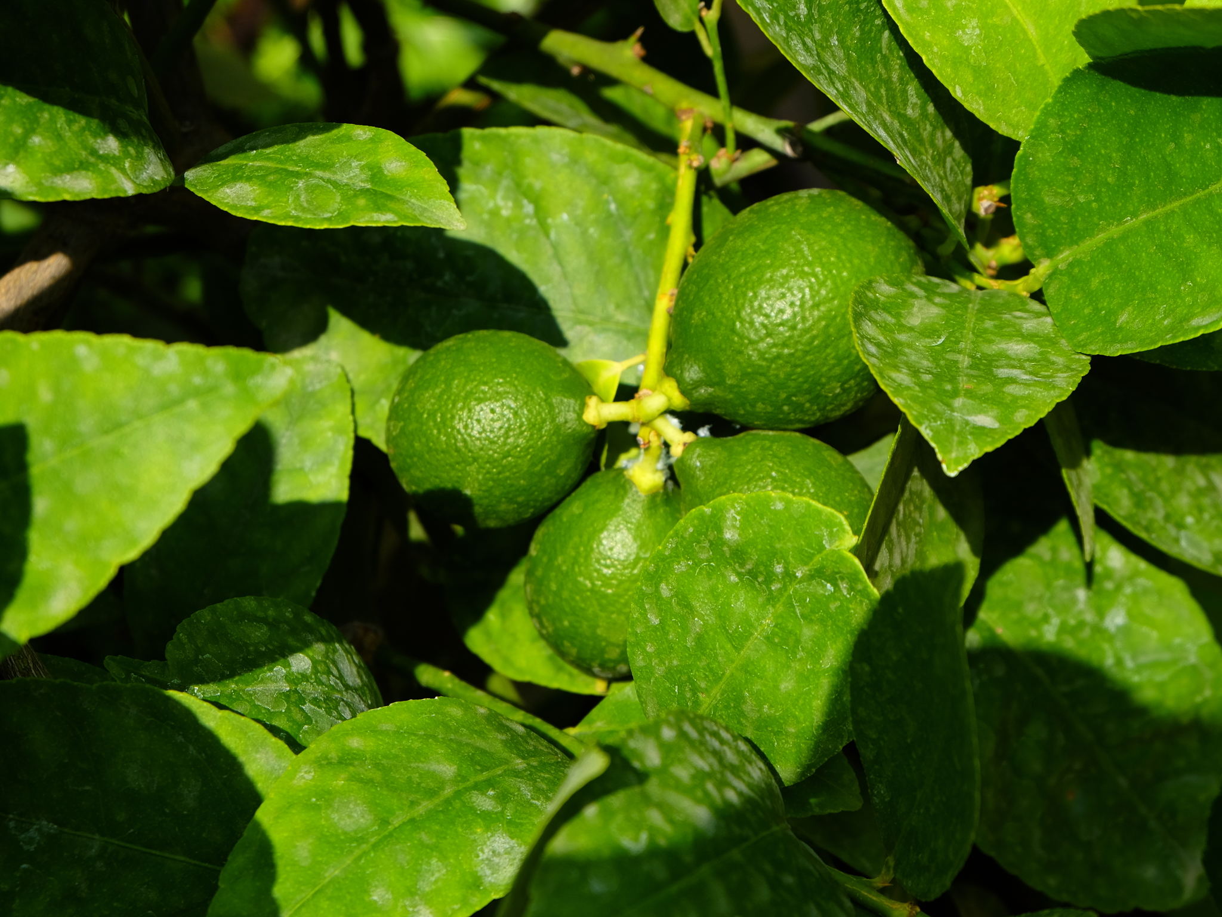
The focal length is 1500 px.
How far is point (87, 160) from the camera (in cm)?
24.7
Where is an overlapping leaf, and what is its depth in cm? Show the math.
Location: (481, 274)
Edges: (258, 322), (716, 205)
Apparent size = sqrt((716 - 258)^2 + (322 - 205)^2) = 473 px
Real size ≈ 9.9 cm
Depth = focal length * real size / apparent size = 1500 * 9.9 / 473 = 31.4 cm
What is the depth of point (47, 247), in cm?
28.4
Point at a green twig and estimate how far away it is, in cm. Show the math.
Location: (475, 697)
Edges: (377, 651), (583, 748)
Apparent size = sqrt((583 - 377)^2 + (748 - 651)^2) = 228 px
Real size ≈ 4.4 cm
Depth = focal length * real size / apparent size = 1500 * 4.4 / 228 = 28.9 cm
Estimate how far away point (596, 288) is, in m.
0.32
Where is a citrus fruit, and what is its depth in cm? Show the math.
Location: (781, 310)
Edges: (713, 412), (854, 199)
Apparent size = sqrt((854 - 713)^2 + (412 - 199)^2) = 255 px
Real size ≈ 4.7 cm
Depth = focal length * real size / apparent size = 1500 * 4.7 / 255 = 27.6 cm
